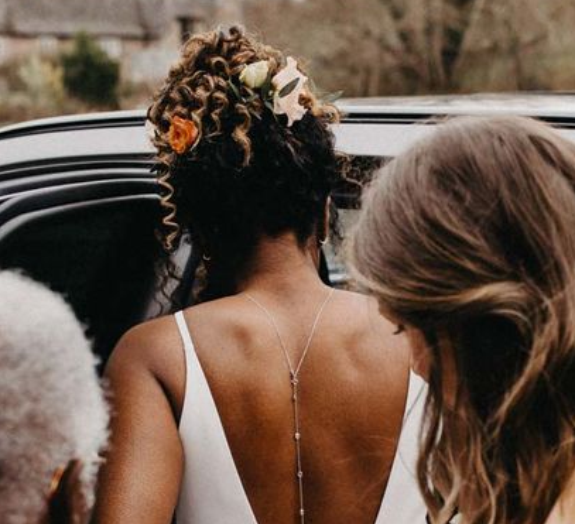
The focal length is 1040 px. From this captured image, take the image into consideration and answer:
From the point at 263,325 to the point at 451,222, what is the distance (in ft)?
2.50

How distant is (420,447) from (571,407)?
35 centimetres

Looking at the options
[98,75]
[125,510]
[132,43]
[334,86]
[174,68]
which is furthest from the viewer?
[132,43]

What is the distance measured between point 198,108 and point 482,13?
2948 centimetres

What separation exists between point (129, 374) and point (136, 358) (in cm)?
4

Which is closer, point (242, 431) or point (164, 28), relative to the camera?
point (242, 431)

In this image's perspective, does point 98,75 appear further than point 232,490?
Yes

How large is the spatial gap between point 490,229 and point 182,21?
169 feet

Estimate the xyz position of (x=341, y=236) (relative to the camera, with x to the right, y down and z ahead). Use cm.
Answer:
(14, -7, 277)

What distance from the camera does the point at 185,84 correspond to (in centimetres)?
241

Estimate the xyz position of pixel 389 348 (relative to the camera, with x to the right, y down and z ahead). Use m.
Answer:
(0.22, 0.19, 2.22)

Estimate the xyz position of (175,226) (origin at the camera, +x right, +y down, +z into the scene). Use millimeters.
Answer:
(-260, -83, 2458)

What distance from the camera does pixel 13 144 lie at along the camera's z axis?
10.1 feet

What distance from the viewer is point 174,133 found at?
2.32 meters

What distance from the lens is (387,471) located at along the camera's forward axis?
2.24m

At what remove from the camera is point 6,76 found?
1462 inches

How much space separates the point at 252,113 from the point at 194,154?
159 millimetres

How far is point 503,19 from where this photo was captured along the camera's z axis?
30.2 meters

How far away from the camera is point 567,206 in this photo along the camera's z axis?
1.50 meters

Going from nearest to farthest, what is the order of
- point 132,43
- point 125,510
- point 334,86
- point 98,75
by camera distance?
point 125,510
point 334,86
point 98,75
point 132,43

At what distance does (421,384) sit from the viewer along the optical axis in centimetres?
221

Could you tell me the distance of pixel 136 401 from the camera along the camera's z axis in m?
2.13

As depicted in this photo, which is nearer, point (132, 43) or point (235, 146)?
point (235, 146)
